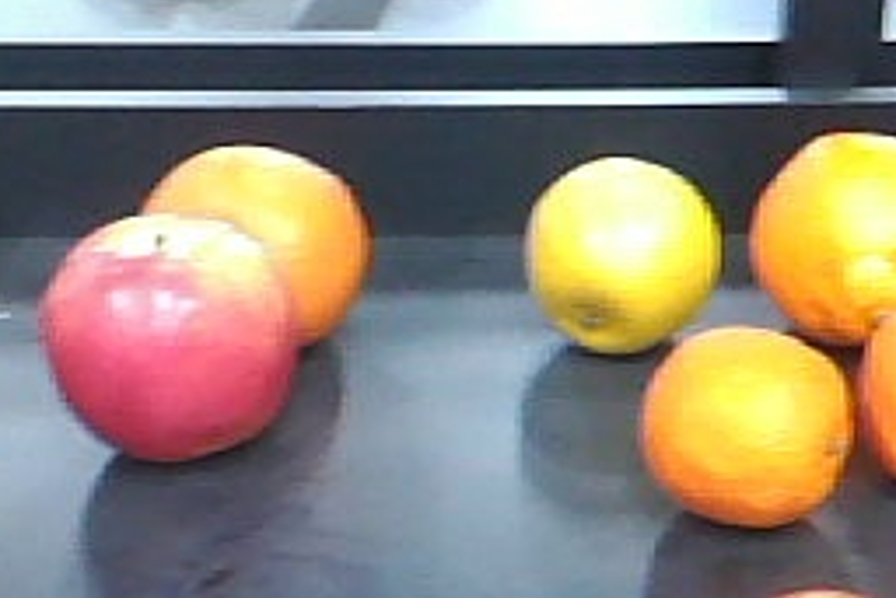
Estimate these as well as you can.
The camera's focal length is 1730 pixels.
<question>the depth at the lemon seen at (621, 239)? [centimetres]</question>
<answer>73.1 centimetres.</answer>
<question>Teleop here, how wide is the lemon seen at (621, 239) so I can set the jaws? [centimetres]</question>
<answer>8.4 centimetres.</answer>
